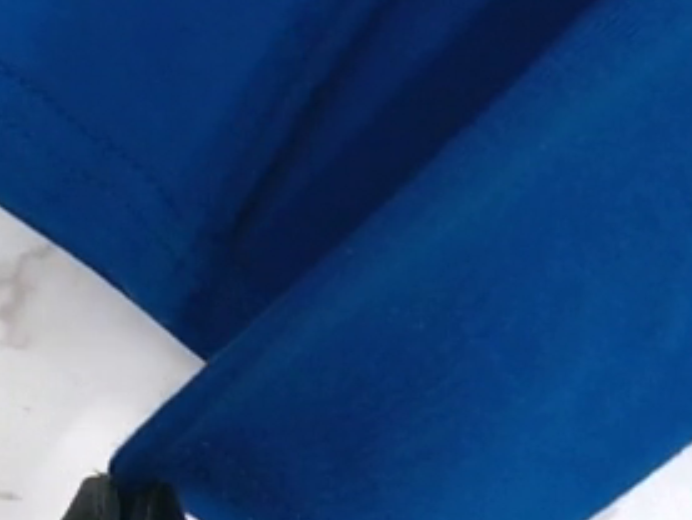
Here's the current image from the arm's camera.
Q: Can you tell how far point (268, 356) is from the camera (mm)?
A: 137 millimetres
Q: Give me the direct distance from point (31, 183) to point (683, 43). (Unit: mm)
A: 96 millimetres
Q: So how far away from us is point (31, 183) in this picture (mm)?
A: 156 millimetres
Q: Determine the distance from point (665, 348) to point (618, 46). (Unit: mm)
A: 55 millimetres
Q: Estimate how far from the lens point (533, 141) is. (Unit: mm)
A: 133 millimetres
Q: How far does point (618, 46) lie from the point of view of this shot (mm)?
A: 128 millimetres
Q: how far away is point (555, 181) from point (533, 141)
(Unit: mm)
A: 10 millimetres
